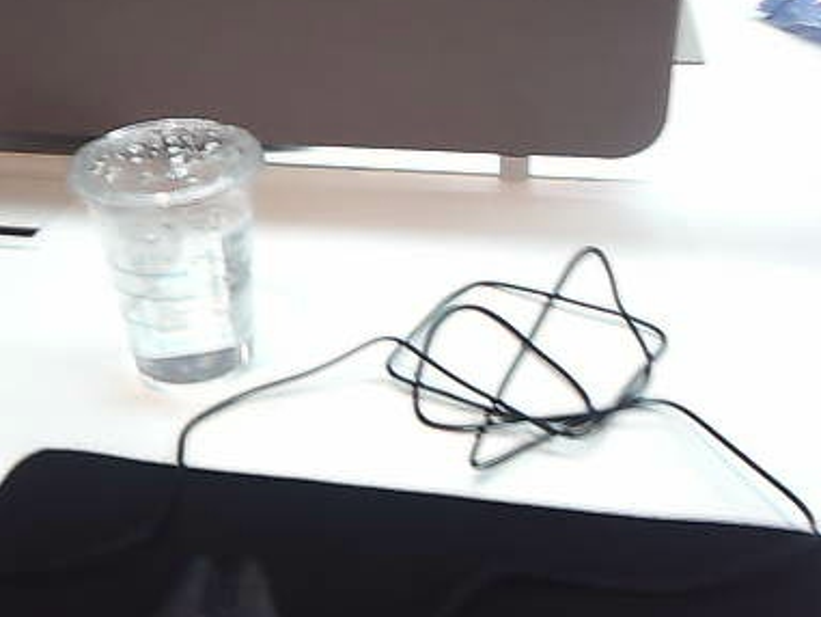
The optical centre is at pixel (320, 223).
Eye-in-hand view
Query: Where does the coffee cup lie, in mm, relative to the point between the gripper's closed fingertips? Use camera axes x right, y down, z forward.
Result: (-61, -25, 367)
